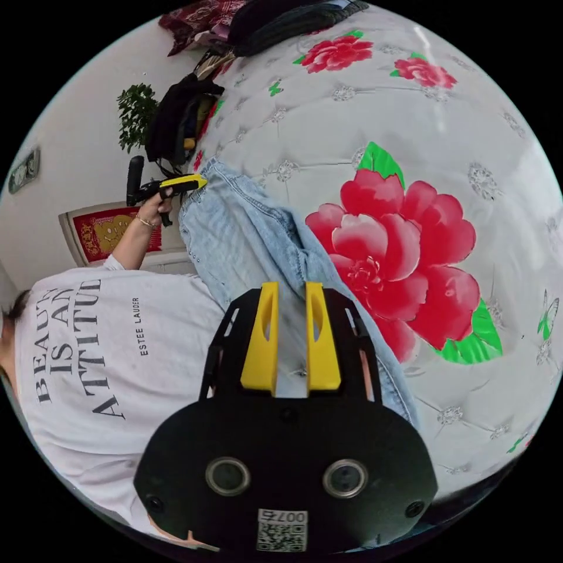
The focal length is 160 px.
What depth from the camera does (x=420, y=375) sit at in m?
0.14

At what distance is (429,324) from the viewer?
0.13 meters

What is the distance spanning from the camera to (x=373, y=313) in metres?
0.17

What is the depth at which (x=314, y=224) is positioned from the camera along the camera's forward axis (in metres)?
0.21

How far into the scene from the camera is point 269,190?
255mm

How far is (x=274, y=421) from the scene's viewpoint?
0.04 m
